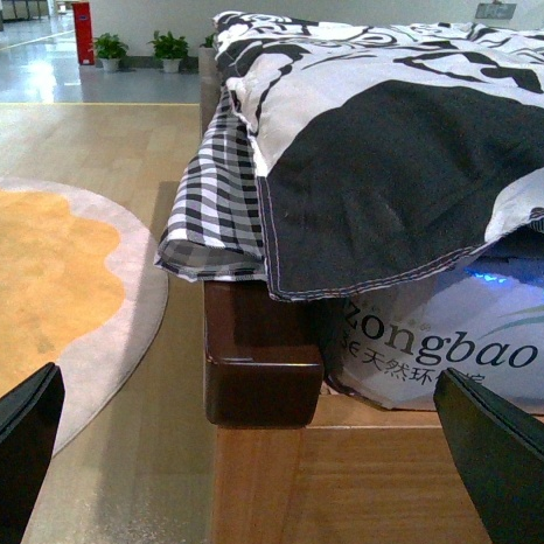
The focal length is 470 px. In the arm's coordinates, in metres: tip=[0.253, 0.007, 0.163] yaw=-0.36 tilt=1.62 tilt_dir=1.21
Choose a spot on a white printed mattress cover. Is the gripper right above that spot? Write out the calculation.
White printed mattress cover: pixel (439, 346)
Where the gripper would land: below the picture
Offset right in the picture ≈ 0.089 m
Offset up in the picture ≈ 0.076 m
Picture right, in the arm's axes = (cos(yaw), sin(yaw)) = (cos(-0.36), sin(-0.36)) = (0.936, -0.352)
Picture up, in the arm's axes = (-sin(yaw), cos(yaw)) = (0.352, 0.936)
Move = offset right × picture right + offset up × picture up = 0.089 × (0.936, -0.352) + 0.076 × (0.352, 0.936) = (0.110, 0.040) m
Goal = tip + move = (0.253, 0.007) + (0.110, 0.040) = (0.363, 0.047) m
Distance to move = √(0.110² + 0.040²) = 0.117 m
Lined up (within 0.02 m)? 0.117 ≥ 0.02, so no
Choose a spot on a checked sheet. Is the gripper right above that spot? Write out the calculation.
Checked sheet: pixel (211, 222)
Where the gripper would land: below the picture
Offset right in the picture ≈ -0.004 m
Offset up in the picture ≈ 0.169 m
Picture right, in the arm's axes = (cos(yaw), sin(yaw)) = (cos(-0.36), sin(-0.36)) = (0.936, -0.352)
Picture up, in the arm's axes = (-sin(yaw), cos(yaw)) = (0.352, 0.936)
Move = offset right × picture right + offset up × picture up = -0.004 × (0.936, -0.352) + 0.169 × (0.352, 0.936) = (0.056, 0.160) m
Goal = tip + move = (0.253, 0.007) + (0.056, 0.160) = (0.309, 0.167) m
Distance to move = √(0.056² + 0.160²) = 0.170 m
Lined up (within 0.02 m)? 0.170 ≥ 0.02, so no
